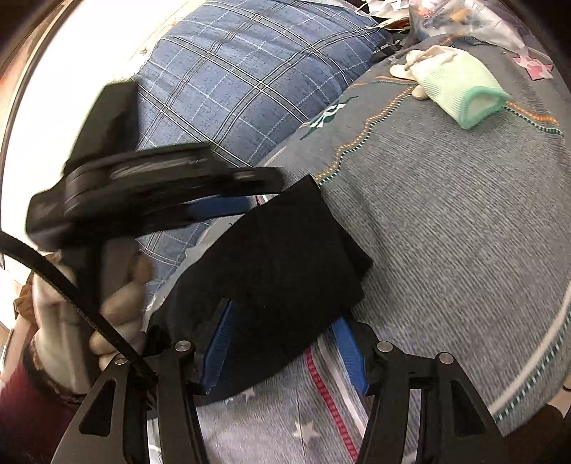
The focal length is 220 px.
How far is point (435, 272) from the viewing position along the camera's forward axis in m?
0.091

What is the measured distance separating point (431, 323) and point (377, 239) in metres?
0.061

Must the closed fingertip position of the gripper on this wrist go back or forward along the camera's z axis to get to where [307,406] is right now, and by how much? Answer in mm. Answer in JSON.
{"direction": "back", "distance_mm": 24}

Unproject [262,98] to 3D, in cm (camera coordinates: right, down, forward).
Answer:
(-3.9, -29.2, 36.5)

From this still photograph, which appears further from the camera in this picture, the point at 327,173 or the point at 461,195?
the point at 327,173

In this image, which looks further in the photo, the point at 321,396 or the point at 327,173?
the point at 327,173

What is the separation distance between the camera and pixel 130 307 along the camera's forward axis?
106mm

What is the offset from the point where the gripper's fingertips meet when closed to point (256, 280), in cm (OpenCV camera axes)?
(-1.8, -1.3, 1.4)

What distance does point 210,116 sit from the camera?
0.377m

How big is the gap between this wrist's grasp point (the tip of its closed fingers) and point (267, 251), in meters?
0.039

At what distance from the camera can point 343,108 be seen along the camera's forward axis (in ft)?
0.803

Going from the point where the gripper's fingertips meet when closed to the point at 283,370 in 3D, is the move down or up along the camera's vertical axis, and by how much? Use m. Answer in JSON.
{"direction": "down", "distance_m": 0.046}

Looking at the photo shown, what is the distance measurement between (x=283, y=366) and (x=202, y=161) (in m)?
0.130

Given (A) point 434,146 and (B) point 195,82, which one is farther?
(B) point 195,82

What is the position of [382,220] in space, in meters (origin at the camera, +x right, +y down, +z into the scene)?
(0.063, -0.016, 0.128)

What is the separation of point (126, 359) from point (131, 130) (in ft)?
0.385

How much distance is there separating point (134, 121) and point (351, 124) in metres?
0.208

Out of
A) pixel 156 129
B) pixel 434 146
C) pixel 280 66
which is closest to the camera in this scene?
pixel 434 146

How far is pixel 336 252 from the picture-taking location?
11.8 centimetres

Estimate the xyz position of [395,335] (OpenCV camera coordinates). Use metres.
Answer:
(0.056, 0.045, 0.091)

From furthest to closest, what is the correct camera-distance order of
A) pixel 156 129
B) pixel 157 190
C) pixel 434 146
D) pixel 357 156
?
pixel 156 129 → pixel 357 156 → pixel 434 146 → pixel 157 190

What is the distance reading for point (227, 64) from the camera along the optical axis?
13.05 inches

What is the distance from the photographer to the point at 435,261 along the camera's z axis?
9.4 cm

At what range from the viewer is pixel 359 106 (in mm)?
213

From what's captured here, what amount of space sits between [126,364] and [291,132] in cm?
44.7

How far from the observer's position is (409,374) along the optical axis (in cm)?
6.1

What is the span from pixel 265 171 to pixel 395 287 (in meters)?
0.101
